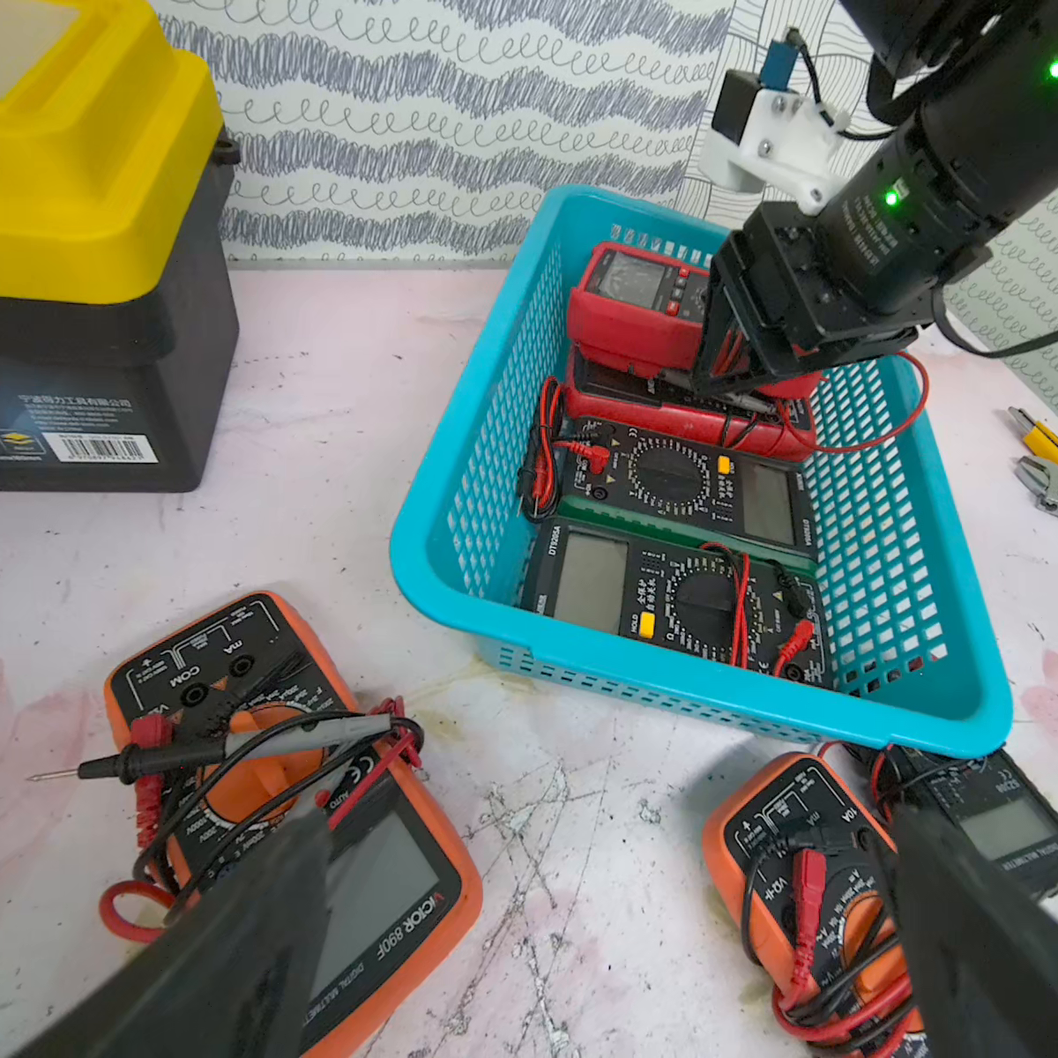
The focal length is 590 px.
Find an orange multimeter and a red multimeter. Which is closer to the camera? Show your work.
Orange multimeter: pixel (244, 670), depth ≈ 25.6 cm
Red multimeter: pixel (637, 299), depth ≈ 39.3 cm
Comparison: 25.6 < 39.3
Closer: orange multimeter
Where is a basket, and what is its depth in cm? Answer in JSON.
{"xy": [920, 692], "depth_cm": 27.8}
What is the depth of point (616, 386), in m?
0.42
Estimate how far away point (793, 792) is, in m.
0.28
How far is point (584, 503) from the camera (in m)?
0.36
